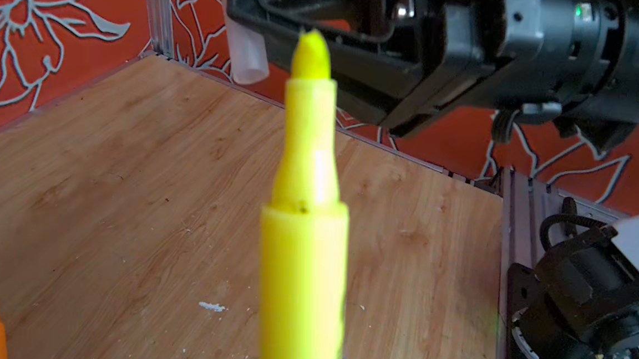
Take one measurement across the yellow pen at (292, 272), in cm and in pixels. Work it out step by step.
Actual span ≈ 1.3 cm
Edges: (261, 272), (345, 274)
Apparent span = √((345 − 261)² + (274 − 272)²) = 84 px
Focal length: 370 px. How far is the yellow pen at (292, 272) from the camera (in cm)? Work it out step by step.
Distance = focal length × actual span ÷ apparent span = 370 × 1.3 ÷ 84 = 5.7 cm
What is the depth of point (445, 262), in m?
0.488
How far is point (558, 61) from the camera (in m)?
0.148
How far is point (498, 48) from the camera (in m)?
0.119
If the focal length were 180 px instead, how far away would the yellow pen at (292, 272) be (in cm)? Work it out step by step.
Distance = focal length × actual span ÷ apparent span = 180 × 1.3 ÷ 84 = 2.8 cm
